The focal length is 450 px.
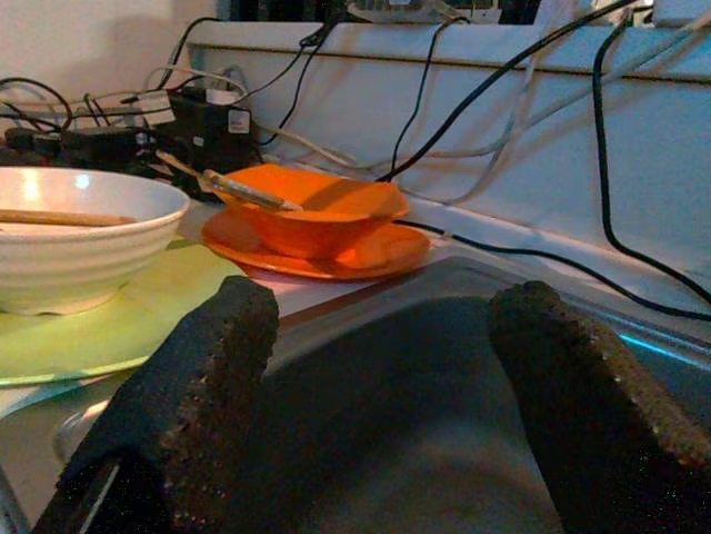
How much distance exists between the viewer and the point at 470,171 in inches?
19.95

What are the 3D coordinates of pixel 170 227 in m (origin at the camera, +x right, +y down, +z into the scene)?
(-0.108, -0.020, 0.259)

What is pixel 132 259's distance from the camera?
24.9cm

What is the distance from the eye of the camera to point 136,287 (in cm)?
29.7

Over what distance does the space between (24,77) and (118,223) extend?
1.716 ft

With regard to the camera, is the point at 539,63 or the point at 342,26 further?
the point at 342,26

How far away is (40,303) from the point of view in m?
0.244

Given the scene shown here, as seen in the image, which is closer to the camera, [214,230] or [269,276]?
[269,276]

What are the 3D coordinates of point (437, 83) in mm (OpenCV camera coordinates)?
(92, -201, 501)

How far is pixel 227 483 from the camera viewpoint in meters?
0.068

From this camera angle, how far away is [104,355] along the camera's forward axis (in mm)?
224

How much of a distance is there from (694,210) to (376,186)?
0.291 m

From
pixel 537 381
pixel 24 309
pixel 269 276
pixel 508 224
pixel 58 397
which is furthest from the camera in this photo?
pixel 508 224

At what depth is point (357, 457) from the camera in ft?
1.147

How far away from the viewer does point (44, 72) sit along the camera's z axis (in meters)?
0.666

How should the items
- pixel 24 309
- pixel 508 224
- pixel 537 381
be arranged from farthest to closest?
pixel 508 224 > pixel 24 309 > pixel 537 381

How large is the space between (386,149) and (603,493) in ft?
1.737

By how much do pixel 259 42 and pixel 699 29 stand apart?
21.93 inches

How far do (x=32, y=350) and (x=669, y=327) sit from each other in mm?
458

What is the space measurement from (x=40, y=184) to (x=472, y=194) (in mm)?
412

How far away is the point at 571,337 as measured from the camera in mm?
74

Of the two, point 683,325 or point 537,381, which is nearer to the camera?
point 537,381

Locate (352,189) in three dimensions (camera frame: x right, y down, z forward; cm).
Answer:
(-0.3, -8.0, 48.9)
